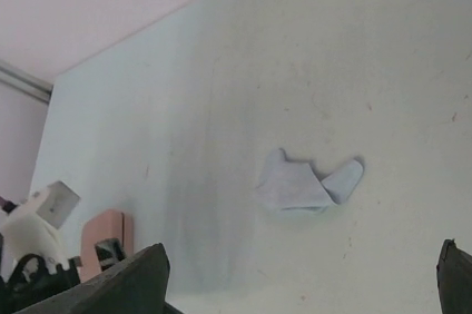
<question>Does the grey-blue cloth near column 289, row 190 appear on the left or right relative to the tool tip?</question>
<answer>Left for the grey-blue cloth near column 289, row 190.</answer>
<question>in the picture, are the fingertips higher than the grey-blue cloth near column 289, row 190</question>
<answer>No.</answer>
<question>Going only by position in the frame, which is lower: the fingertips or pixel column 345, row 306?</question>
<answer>Pixel column 345, row 306 is lower in the frame.</answer>
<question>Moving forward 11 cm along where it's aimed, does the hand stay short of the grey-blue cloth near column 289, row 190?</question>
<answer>yes</answer>
